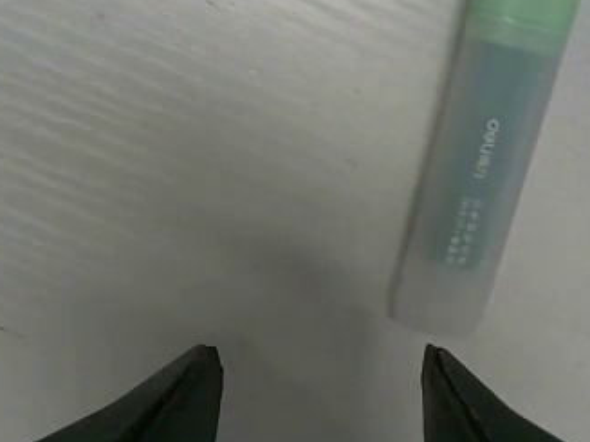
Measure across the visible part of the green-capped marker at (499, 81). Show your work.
Physical size: about 2.5 cm
Endpoints: (449, 67), (550, 95)
Apparent size = sqrt((550 - 449)^2 + (95 - 67)^2) = 105 px
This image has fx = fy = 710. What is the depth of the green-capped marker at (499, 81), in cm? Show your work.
Distance from the camera = focal length * physical size / apparent size = 710 * 2.5 / 105 = 16.9 cm
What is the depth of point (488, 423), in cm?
10.1
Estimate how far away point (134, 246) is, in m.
0.17
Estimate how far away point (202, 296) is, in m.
0.18
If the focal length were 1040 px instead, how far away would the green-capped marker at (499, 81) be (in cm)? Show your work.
Distance from the camera = focal length * physical size / apparent size = 1040 * 2.5 / 105 = 24.8 cm
